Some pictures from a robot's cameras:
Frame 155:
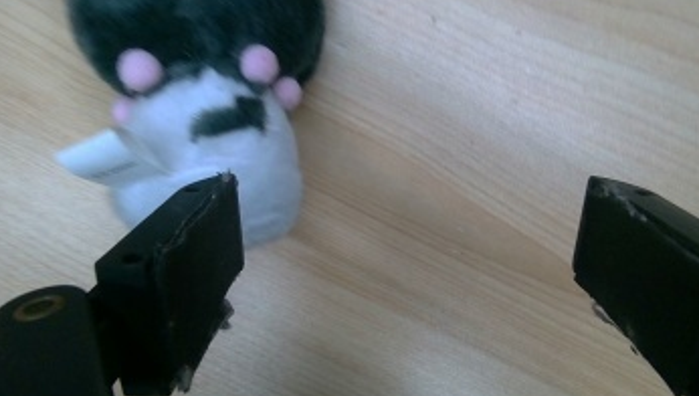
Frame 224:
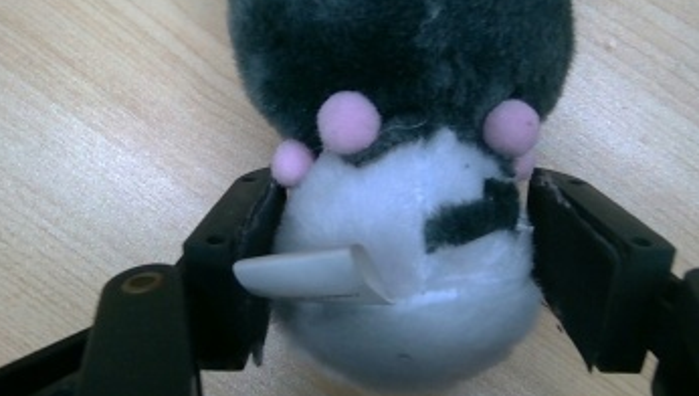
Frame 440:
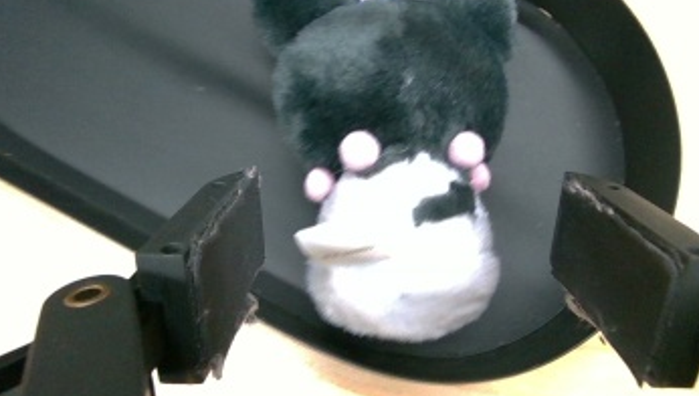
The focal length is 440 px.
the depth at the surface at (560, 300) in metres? Looks like 0.154 metres.
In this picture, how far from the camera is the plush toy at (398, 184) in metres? About 0.111 metres from the camera.
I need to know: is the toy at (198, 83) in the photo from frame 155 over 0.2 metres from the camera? no
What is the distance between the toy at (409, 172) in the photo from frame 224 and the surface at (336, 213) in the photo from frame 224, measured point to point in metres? Close to 0.012 metres.
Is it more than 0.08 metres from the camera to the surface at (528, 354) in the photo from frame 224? yes
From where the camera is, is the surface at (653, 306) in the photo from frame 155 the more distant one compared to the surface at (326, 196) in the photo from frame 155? no
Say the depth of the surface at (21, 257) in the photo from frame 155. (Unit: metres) 0.161 metres or so.
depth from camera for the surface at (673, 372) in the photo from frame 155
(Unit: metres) Close to 0.070 metres.
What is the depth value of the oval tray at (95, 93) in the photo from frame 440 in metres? Approximately 0.170 metres.
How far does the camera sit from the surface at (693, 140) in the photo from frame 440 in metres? 0.163 metres, roughly.
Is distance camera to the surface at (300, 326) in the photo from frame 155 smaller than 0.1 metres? no
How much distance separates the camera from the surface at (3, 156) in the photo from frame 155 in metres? The camera is 0.160 metres from the surface at (3, 156) in the photo from frame 155.
